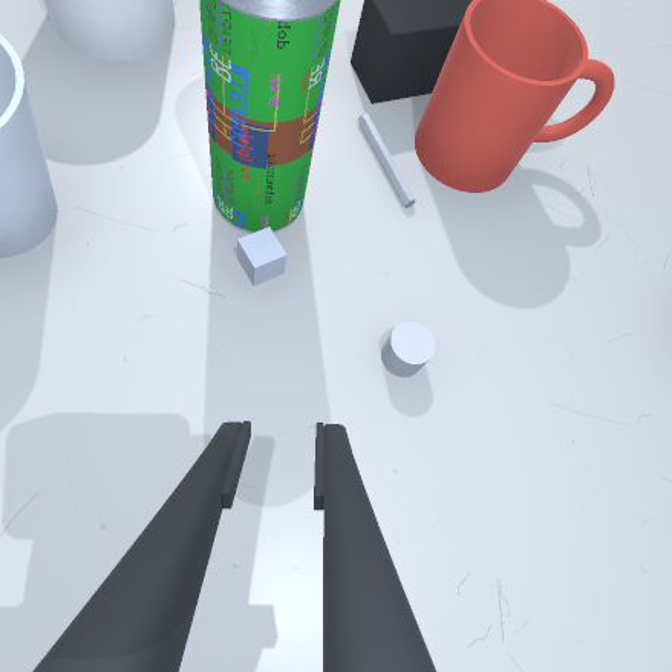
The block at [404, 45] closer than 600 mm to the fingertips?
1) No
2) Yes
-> 2) Yes
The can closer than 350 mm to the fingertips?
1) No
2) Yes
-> 2) Yes
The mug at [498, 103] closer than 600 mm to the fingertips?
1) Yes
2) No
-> 1) Yes
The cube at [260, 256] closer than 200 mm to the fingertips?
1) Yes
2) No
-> 1) Yes
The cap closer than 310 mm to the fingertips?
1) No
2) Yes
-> 2) Yes
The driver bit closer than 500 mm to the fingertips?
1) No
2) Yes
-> 2) Yes
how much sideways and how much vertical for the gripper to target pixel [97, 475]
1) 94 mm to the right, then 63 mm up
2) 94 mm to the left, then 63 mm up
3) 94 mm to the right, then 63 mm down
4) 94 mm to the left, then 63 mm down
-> 4) 94 mm to the left, then 63 mm down
